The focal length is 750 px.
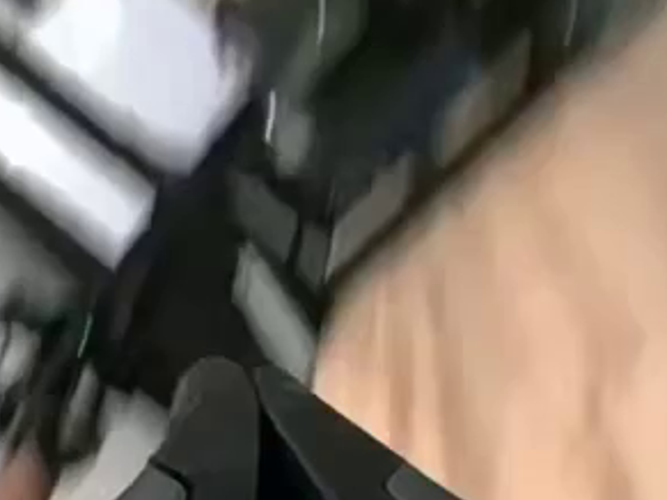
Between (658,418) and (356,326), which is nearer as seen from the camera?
(658,418)

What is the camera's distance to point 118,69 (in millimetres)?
3147

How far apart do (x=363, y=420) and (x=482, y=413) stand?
0.139m

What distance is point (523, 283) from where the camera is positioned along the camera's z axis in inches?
21.68

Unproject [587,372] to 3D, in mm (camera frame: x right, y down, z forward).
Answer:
(133, 66, 428)

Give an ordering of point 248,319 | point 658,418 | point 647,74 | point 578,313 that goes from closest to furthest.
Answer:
point 658,418 → point 578,313 → point 647,74 → point 248,319

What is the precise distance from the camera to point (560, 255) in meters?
0.537

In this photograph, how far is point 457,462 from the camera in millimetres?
460

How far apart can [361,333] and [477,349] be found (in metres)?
0.208

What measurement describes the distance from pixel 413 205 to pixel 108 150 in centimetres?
32.3

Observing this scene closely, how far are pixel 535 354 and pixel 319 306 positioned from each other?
37.6 cm

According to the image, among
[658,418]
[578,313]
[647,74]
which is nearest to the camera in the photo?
[658,418]

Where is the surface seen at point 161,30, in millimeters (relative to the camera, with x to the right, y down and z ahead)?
(-764, -972, 3243)

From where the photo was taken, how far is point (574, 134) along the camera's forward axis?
2.157ft

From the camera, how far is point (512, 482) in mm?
411

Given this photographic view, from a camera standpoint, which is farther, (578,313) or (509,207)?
(509,207)

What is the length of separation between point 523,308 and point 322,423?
1.500ft

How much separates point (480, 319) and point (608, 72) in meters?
0.274

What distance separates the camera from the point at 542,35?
0.721 metres

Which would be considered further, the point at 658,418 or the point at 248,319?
the point at 248,319

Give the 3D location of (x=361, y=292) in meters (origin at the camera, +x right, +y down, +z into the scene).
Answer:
(0.026, 0.046, 0.812)

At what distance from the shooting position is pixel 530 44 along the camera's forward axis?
0.729 metres

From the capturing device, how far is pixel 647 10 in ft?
2.372
